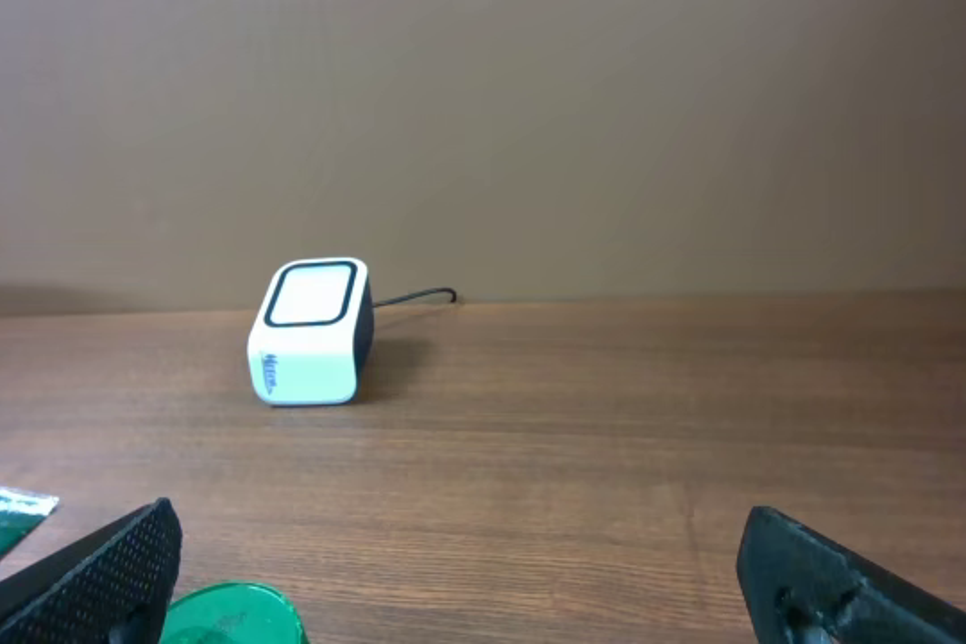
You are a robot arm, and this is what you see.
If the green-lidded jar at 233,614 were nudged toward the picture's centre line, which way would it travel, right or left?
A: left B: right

B

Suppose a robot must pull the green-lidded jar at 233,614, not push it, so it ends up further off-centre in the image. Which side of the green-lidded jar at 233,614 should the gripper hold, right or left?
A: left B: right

A

